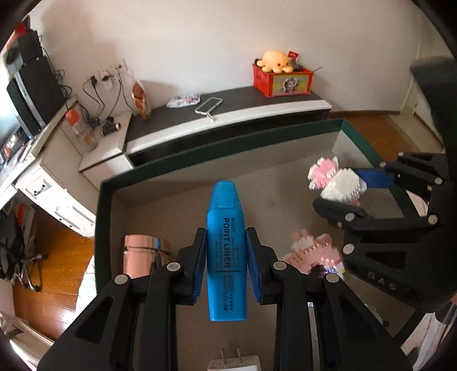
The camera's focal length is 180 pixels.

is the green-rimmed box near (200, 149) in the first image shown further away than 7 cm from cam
yes

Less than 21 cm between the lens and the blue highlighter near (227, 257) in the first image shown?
yes

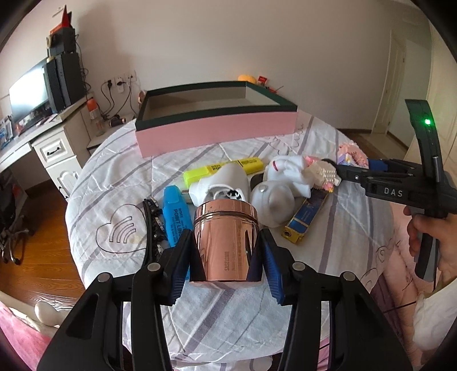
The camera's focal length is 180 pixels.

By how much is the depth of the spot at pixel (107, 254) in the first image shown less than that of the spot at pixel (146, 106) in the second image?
21.3 cm

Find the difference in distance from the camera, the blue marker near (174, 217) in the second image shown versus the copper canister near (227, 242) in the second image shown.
6.3 cm

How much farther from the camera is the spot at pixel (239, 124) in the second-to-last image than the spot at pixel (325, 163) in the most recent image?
60.8 cm

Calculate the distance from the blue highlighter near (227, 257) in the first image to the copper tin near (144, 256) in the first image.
6.1 cm

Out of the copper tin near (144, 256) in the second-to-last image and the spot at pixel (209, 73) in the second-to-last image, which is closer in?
the copper tin near (144, 256) in the second-to-last image

